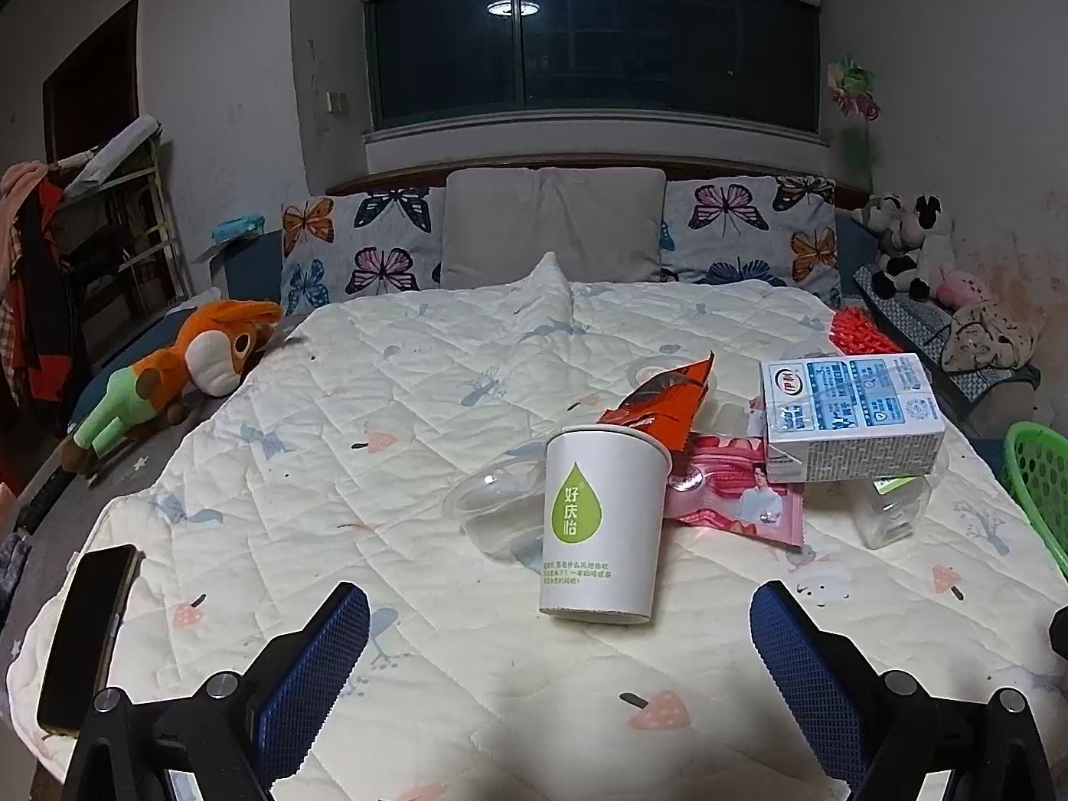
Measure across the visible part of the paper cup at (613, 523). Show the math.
Physical size ≈ 5.4 cm
Edges: (544, 521), (660, 525)
Size in pixels = √((660 − 544)² + (525 − 521)²) = 116 px
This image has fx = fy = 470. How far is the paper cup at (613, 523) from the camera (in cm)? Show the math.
Distance from the camera = focal length × physical size / size in pixels = 470 × 5.4 / 116 = 21.9 cm
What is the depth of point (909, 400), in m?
0.203
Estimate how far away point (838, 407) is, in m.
0.222
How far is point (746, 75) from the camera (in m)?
1.443
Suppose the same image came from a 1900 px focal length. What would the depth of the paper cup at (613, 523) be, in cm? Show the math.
Distance from the camera = focal length × physical size / size in pixels = 1900 × 5.4 / 116 = 88.4 cm
